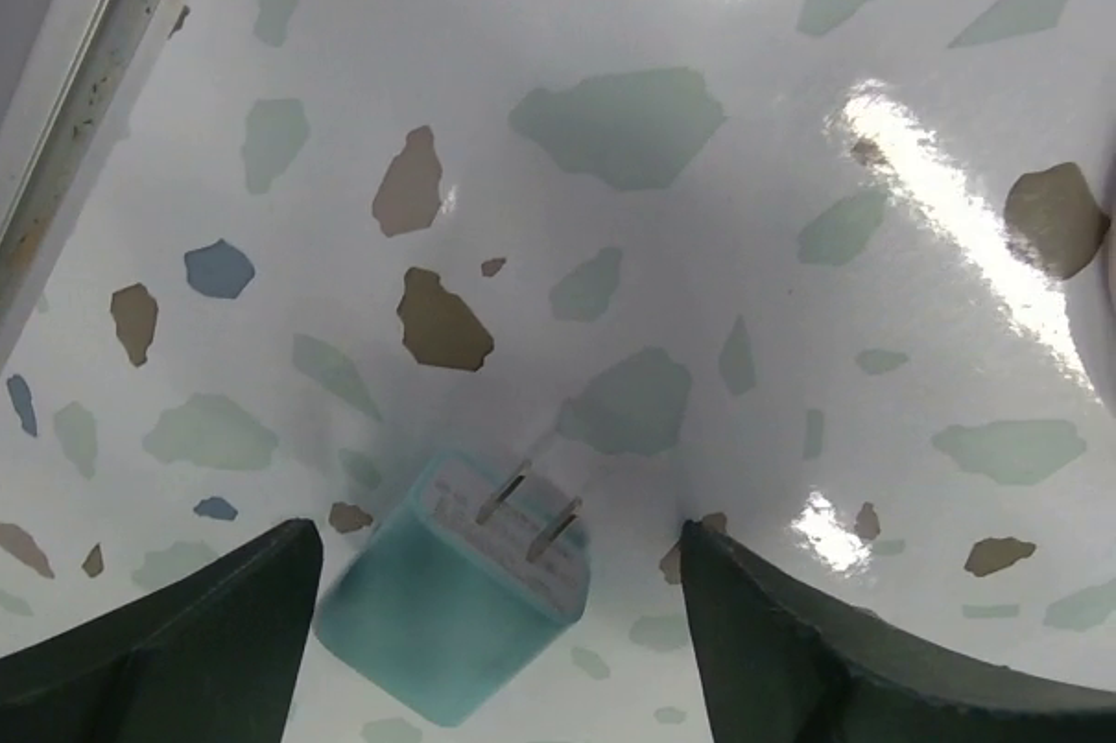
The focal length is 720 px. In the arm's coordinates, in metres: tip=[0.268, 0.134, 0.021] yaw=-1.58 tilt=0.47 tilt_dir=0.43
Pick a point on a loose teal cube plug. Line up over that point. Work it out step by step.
Loose teal cube plug: pixel (443, 614)
Where the gripper would land: (497, 535)
Error right in the image ~ -0.007 m
Error up in the image ~ -0.009 m
Image right, in the arm's axes = (cos(yaw), sin(yaw)) = (cos(-1.58), sin(-1.58)) = (-0.009, -1.000)
Image up, in the arm's axes = (-sin(yaw), cos(yaw)) = (1.000, -0.009)
Move = error right * image right + error up * image up = -0.007 * (-0.009, -1.000) + (-0.009) * (1.000, -0.009) = (-0.009, 0.007) m
New position = tip + move = (0.268, 0.134) + (-0.009, 0.007) = (0.259, 0.141) m
Distance to move = sqrt((-0.009)**2 + 0.007**2) = 0.011 m
Lined up to begin with (within 0.02 m)? 0.011 < 0.02, so yes
